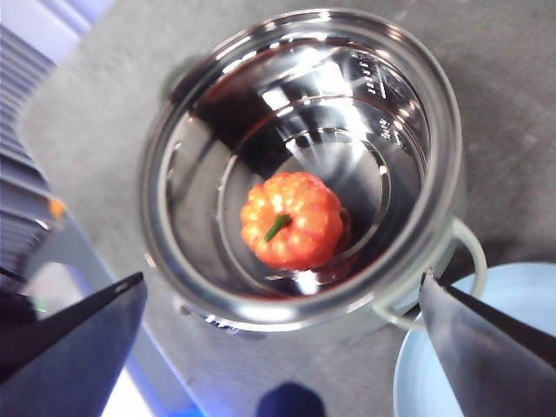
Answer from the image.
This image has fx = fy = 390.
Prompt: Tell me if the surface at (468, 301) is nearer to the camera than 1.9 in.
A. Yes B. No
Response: B

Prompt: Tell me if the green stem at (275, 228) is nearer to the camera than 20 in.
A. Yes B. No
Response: A

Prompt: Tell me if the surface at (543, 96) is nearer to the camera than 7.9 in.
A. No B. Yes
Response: A

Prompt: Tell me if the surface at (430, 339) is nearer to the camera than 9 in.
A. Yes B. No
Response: A

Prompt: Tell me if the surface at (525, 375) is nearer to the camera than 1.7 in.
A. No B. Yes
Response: A

